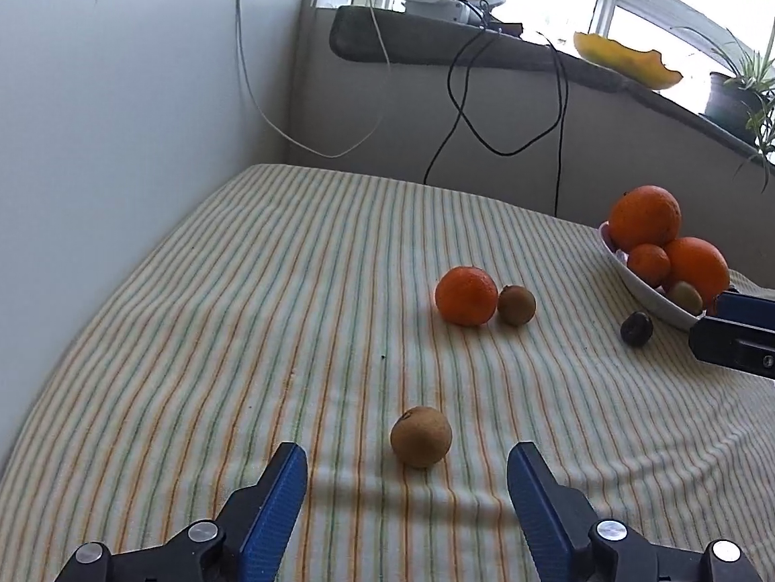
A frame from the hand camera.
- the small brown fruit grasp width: 26mm.
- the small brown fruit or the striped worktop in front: The small brown fruit.
